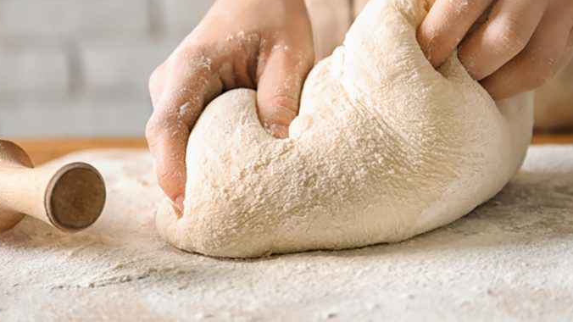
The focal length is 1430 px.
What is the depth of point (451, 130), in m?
0.838
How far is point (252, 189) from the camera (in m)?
0.818
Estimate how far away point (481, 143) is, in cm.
85.1
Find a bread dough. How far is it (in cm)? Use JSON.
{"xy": [351, 144], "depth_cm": 83.2}
